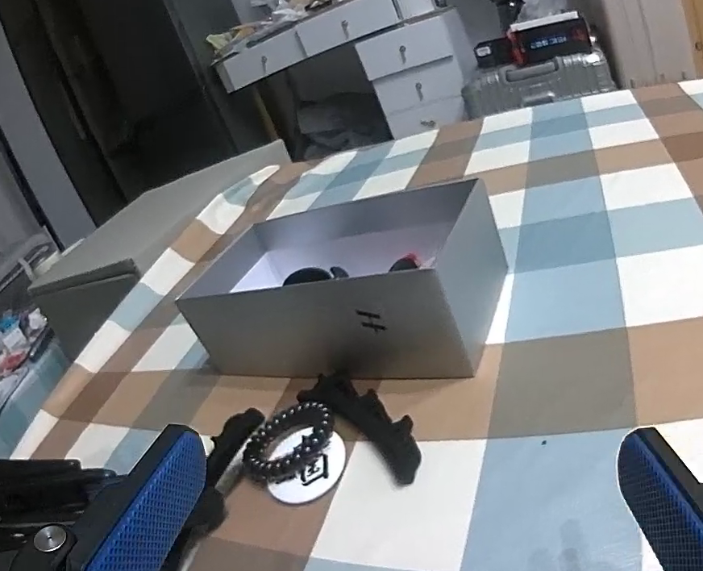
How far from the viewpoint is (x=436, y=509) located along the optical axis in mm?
179

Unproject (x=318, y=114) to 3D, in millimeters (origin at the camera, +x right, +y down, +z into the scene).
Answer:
(-159, -747, 2103)

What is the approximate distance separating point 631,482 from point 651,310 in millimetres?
152

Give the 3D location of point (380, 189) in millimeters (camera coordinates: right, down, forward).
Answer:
(31, -103, 526)

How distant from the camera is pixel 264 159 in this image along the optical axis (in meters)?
0.755

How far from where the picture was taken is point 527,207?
35.8cm

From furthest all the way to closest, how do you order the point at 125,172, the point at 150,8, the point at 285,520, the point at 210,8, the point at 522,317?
1. the point at 125,172
2. the point at 210,8
3. the point at 150,8
4. the point at 522,317
5. the point at 285,520

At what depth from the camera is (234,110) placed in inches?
81.70

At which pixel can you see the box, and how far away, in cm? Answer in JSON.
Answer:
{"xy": [346, 308], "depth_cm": 24.0}

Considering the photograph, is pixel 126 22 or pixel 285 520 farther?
pixel 126 22

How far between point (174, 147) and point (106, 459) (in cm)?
214.0

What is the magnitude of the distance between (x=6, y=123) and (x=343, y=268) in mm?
3320

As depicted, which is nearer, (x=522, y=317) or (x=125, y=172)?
(x=522, y=317)

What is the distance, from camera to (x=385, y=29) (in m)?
1.612

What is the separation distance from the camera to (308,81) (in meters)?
2.239

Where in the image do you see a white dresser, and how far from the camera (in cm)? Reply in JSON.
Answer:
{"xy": [370, 50], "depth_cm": 166.8}

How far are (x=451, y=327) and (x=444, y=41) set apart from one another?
1635mm

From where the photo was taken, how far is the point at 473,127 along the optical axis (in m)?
0.586

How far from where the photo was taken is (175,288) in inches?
20.88
